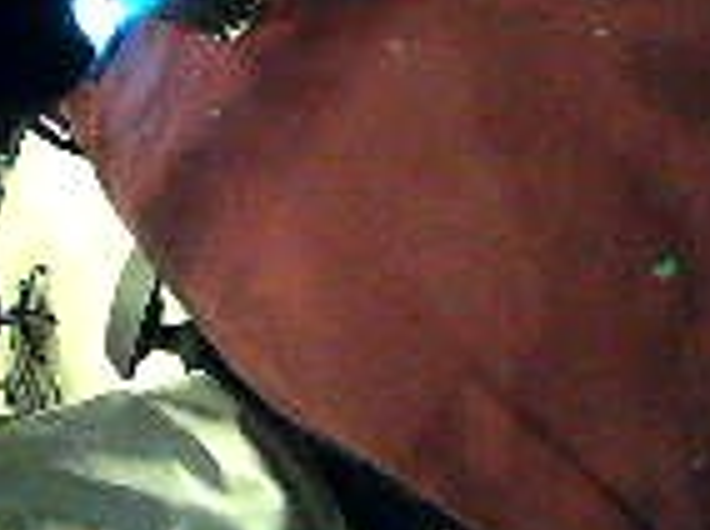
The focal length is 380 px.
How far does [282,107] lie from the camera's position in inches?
10.30

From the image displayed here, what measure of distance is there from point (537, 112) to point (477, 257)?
0.083 metres

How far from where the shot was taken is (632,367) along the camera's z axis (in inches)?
6.52

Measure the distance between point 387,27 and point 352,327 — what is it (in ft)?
0.636

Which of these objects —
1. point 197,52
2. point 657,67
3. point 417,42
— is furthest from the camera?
point 197,52

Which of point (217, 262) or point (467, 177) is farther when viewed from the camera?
point (217, 262)

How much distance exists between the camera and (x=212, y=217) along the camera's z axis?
11.24 inches

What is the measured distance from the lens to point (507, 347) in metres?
0.193

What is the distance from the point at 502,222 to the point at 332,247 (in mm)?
99

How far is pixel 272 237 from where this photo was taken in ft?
0.847

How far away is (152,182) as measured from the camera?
32.7 centimetres

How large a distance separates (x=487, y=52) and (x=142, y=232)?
31.9cm

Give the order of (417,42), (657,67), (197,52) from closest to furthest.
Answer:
(657,67) → (417,42) → (197,52)

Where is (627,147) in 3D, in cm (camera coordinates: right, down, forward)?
(13.6, -4.7, 16.3)

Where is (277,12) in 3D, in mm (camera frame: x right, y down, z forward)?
(-68, -207, 272)

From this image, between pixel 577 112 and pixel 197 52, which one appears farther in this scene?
pixel 197 52

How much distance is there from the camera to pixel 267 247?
0.260 m

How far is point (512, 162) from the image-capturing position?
190 millimetres

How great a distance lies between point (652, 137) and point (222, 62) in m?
0.328

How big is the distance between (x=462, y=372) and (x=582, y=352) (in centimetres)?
5.9

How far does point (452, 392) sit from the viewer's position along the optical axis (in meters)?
0.205

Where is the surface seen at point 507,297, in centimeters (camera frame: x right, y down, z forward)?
(7.4, 1.9, 19.2)

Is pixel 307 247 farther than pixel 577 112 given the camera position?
Yes
